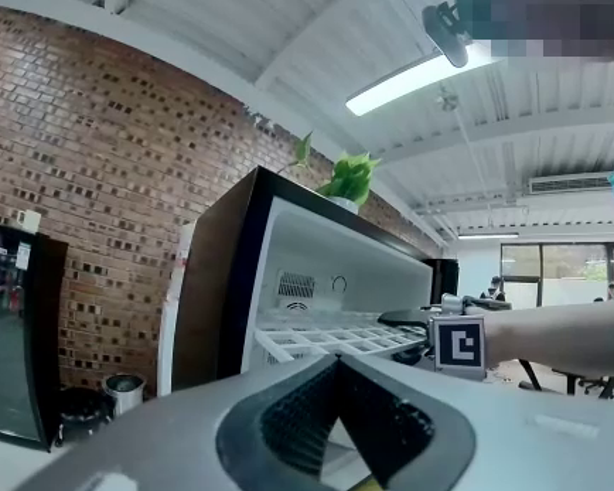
Along the camera's viewing axis, the spot at pixel column 375, row 375 is 7.5 centimetres out.
From where the picture was taken, the spot at pixel column 333, row 358 is about 9.3 centimetres away.
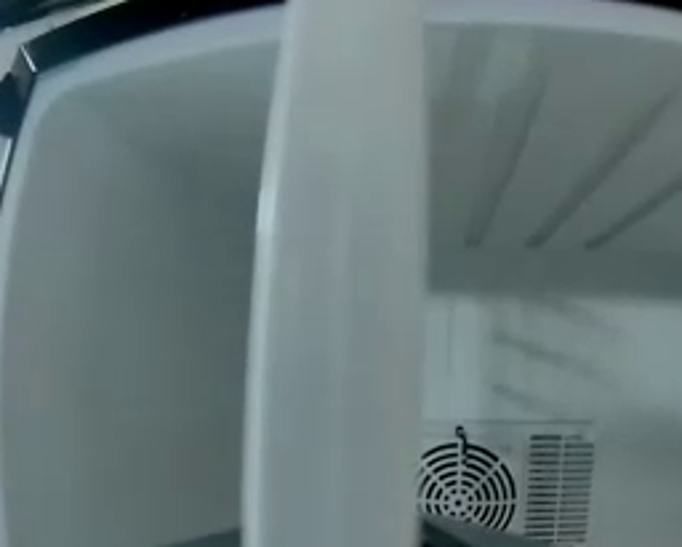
Along the camera's viewing axis, the shelf seen at column 339, row 308 is 6.2 centimetres out.
From where the picture was taken, the spot at pixel column 680, row 390 is about 17.5 centimetres away.
